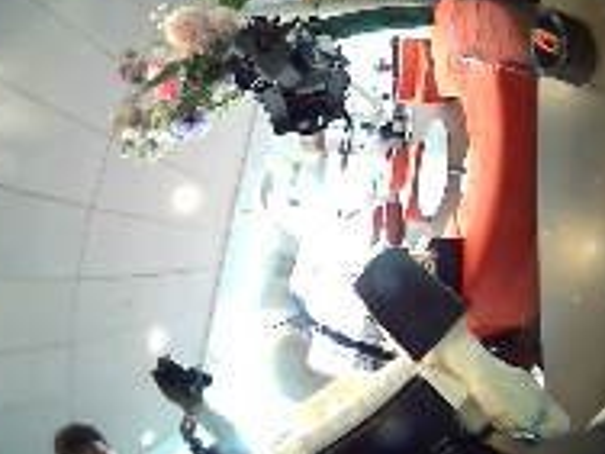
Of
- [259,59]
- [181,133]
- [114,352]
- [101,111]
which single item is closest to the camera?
[259,59]

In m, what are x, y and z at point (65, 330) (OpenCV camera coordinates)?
(-1.632, 0.871, 1.198)

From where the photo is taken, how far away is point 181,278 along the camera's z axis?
8.341 ft

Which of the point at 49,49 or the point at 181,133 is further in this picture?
the point at 49,49

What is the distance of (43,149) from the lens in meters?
0.86

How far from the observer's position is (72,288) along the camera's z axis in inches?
48.95

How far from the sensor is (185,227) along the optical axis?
2455 millimetres

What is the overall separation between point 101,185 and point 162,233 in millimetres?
852

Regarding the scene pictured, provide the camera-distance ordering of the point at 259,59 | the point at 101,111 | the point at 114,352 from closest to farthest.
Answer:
the point at 259,59
the point at 101,111
the point at 114,352

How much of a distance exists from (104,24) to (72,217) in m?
1.42

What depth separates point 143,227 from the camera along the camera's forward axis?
6.071 feet

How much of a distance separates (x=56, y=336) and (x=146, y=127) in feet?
6.36

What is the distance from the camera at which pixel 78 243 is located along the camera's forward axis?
125.6cm

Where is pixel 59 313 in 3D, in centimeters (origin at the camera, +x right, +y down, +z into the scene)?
(-161.9, 72.4, 114.3)

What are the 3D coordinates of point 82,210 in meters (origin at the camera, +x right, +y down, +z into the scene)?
(-1.486, -0.040, 1.237)

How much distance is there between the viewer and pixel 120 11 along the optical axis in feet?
3.24

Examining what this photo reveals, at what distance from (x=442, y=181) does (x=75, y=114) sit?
2.78 metres

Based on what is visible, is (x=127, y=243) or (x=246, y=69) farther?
(x=127, y=243)

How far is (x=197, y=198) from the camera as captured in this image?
2596 millimetres

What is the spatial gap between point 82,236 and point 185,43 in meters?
1.73

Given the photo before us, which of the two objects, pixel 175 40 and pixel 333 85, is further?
pixel 333 85

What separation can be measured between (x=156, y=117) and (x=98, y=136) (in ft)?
5.11

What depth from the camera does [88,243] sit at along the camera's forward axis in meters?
1.34
